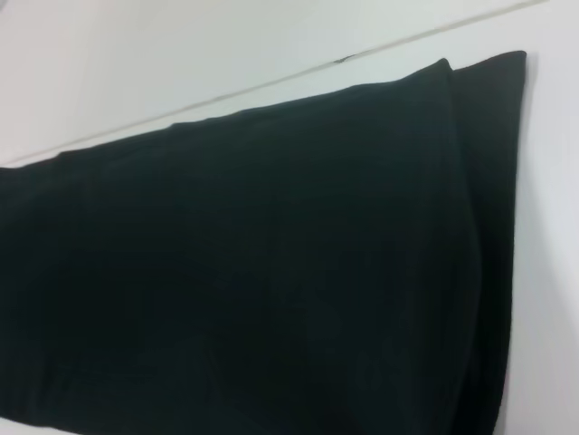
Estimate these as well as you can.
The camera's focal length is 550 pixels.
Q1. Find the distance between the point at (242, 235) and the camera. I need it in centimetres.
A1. 35.4cm

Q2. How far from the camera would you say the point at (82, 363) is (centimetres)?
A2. 37.5cm

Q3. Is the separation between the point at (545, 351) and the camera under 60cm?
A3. yes

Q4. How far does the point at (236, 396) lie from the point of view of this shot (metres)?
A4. 0.303m

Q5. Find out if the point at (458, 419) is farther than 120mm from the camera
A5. yes

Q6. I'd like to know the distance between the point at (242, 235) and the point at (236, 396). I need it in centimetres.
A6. 10.1cm

